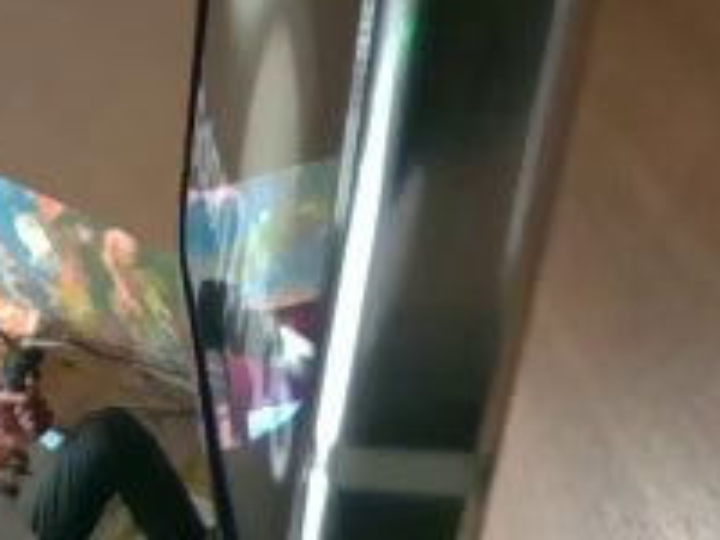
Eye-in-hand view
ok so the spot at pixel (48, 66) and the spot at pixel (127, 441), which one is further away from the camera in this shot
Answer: the spot at pixel (127, 441)
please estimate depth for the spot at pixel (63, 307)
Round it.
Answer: 102 in
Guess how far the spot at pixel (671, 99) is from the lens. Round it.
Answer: 22 in
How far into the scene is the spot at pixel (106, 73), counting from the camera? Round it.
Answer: 33 in
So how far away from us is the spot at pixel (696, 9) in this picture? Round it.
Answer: 22 in
